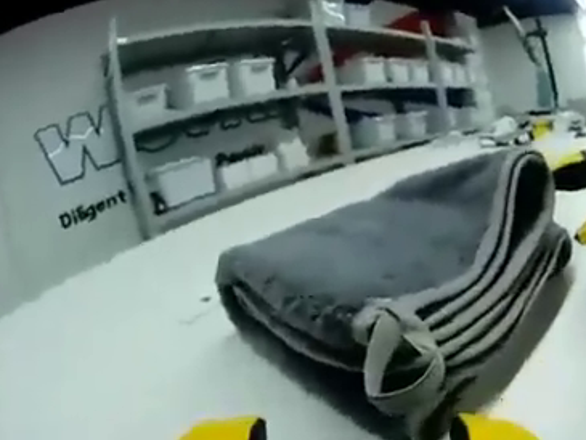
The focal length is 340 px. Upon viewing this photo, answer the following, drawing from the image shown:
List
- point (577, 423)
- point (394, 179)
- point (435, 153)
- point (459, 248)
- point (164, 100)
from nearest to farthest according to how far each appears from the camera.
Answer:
point (577, 423) → point (459, 248) → point (394, 179) → point (435, 153) → point (164, 100)

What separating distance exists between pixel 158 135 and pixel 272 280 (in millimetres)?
2492

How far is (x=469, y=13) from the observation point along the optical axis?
402.6 centimetres

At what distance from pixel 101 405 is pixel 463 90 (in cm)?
480.1

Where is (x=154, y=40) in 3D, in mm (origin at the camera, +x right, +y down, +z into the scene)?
(-870, -1095, 1750)

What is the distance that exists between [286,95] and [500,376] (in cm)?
230.0

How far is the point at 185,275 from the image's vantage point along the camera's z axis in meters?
0.412

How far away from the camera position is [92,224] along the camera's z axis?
2.109 m

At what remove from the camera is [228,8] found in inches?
101.30

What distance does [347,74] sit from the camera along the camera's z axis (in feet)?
9.323

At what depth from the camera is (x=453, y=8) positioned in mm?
3906

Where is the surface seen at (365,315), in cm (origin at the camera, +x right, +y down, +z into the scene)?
(2.2, 2.9, 10.0)

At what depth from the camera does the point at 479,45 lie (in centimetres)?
414.5

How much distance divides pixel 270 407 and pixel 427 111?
3640 mm

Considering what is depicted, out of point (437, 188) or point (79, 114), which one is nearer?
point (437, 188)

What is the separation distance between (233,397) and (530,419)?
0.475 feet

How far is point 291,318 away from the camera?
0.131 m

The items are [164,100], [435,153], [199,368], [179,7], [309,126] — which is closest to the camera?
[199,368]

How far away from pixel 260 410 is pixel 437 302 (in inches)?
3.90

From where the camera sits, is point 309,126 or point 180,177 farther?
point 309,126

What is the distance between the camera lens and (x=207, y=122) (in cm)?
254.7

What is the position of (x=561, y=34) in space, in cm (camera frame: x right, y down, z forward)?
(388.3, -315.8, 350.8)
